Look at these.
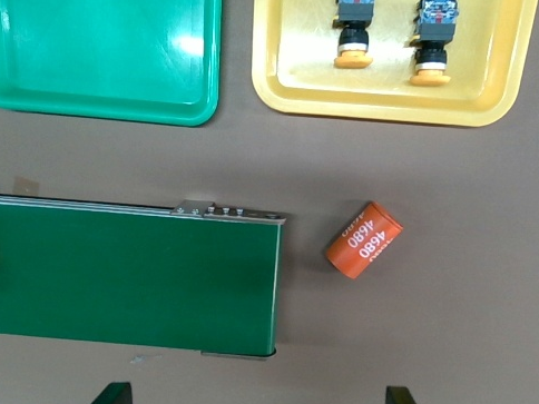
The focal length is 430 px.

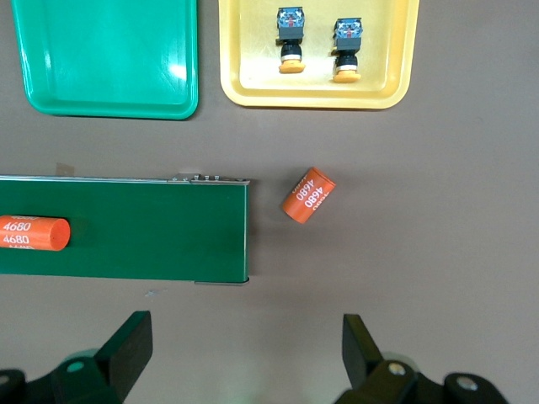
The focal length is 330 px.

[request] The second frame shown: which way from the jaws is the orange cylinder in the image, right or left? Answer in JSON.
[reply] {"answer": "left"}
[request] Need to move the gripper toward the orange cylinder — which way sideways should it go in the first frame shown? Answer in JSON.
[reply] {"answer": "right"}
